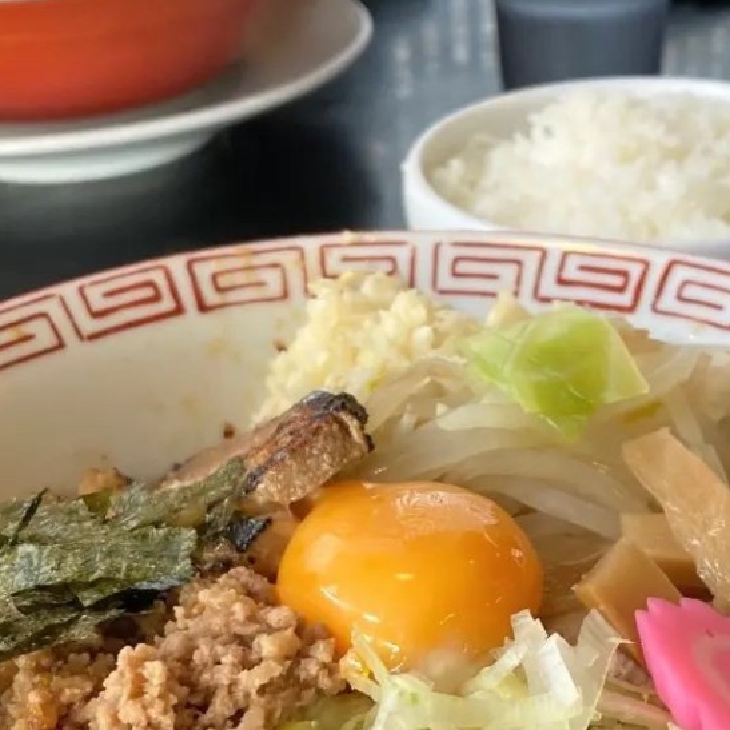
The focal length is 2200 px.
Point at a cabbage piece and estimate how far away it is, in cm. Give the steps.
Position in the image: (558, 366)
Opposite edges: (459, 348), (647, 382)
Span in pixels = √((647 - 459)² + (382 - 348)²) = 191 px
Actual span ≈ 3.3 cm
Distance from the camera = focal length × actual span / span in pixels = 2200 × 3.3 / 191 = 38.0 cm
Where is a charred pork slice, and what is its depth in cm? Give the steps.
Position in the image: (287, 453)
Opposite edges: (164, 485), (367, 422)
Span in pixels = √((367 - 164)² + (485 - 422)²) = 213 px
Actual span ≈ 3.5 cm
Distance from the camera = focal length × actual span / span in pixels = 2200 × 3.5 / 213 = 36.2 cm
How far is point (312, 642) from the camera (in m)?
0.342
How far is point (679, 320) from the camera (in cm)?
40.9
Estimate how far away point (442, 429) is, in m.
0.378
